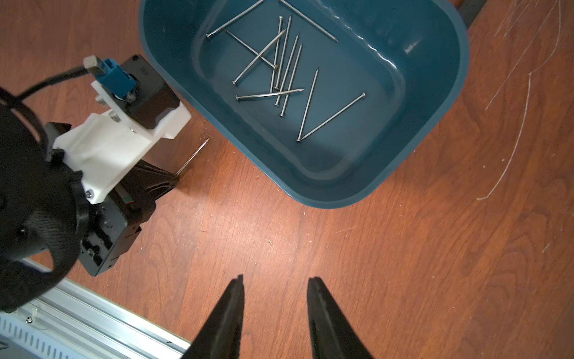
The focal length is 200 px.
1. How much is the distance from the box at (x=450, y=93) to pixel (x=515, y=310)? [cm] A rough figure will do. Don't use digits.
Twenty-two centimetres.
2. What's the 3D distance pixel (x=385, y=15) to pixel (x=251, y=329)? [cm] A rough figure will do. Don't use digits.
Thirty-three centimetres.
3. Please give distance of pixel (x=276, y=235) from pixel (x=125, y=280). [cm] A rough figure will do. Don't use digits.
Twenty-one centimetres.
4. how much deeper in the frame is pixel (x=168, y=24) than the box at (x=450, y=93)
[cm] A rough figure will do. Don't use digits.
Six centimetres.
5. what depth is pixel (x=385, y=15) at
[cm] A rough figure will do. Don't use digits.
Sixteen centimetres.
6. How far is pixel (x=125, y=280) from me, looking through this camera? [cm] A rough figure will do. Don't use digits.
Twenty-six centimetres.
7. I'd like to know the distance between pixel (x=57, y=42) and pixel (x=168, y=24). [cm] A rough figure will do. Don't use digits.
Eighteen centimetres.
